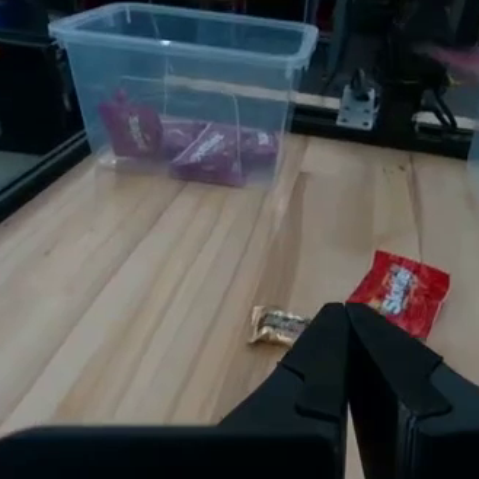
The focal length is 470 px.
Q1. Does the bin @ (187, 73) have a width larger than 440 mm? Answer yes or no.
A1. No.

Q2. What vertical direction in the picture is the bin @ (187, 73) from the red packet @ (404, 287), up or down?
A2. Up.

Q3. Moving the red packet horizontally to reach the bin @ (187, 73): right or left?
A3. Left.

